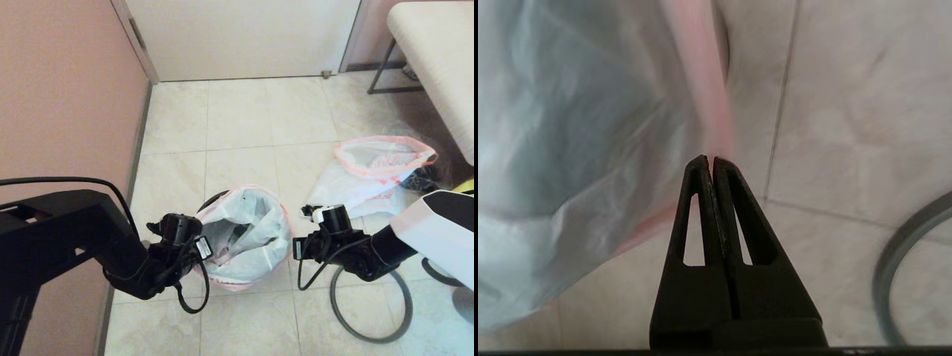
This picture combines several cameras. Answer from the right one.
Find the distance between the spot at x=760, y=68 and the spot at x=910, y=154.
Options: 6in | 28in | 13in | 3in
6in
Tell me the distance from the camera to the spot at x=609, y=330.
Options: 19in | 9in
19in
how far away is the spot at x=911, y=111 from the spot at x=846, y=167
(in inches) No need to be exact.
3in
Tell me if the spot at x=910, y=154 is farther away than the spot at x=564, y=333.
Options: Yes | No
No
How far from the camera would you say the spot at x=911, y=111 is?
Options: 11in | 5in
11in
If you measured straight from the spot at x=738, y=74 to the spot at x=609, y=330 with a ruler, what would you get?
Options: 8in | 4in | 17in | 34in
17in
